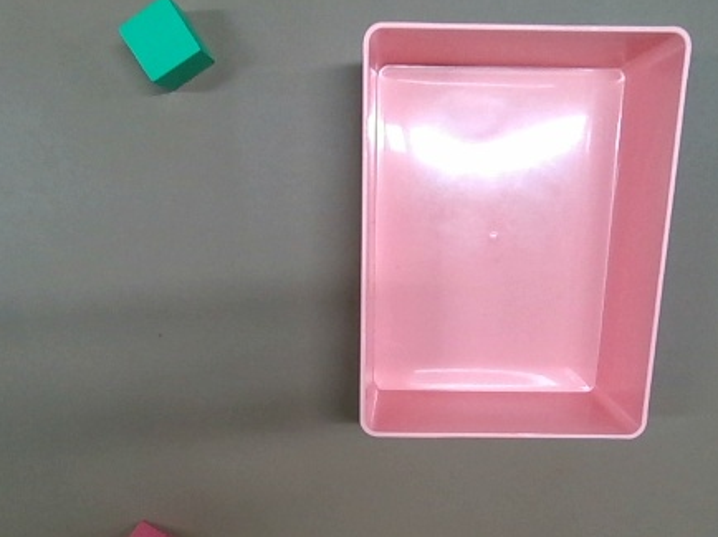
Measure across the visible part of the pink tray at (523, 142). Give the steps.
True size ≈ 32.1 cm
Edge pixels: (523, 435), (527, 27)
Size in pixels = √((527 − 523)² + (435 − 27)²) = 408 px
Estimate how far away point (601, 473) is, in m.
0.652
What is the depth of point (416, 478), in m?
0.655
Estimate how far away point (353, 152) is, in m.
0.576
